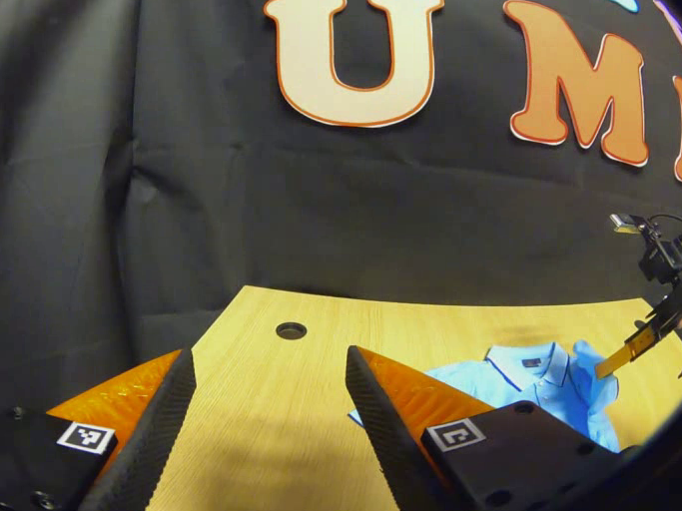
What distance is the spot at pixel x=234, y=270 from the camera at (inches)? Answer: 27.0 inches
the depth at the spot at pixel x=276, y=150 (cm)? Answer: 57.7 centimetres
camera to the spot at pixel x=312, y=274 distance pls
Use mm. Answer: 682 millimetres
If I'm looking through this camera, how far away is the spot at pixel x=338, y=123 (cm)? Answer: 53.4 centimetres
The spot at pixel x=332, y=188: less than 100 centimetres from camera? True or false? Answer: true
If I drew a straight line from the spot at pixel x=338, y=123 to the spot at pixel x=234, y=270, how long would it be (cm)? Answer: 42.2 centimetres
